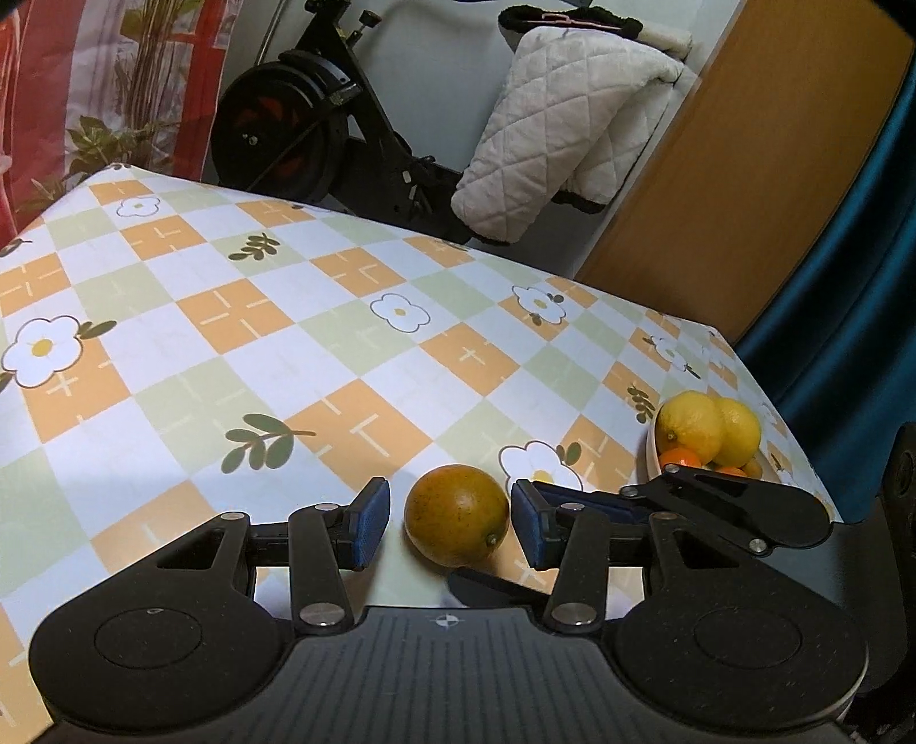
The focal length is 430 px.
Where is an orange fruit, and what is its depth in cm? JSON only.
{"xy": [456, 510], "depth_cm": 15.5}
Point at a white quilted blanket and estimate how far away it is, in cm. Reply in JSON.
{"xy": [548, 135], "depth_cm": 63.8}
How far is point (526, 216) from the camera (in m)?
0.755
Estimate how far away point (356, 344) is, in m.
0.254
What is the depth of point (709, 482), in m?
0.164
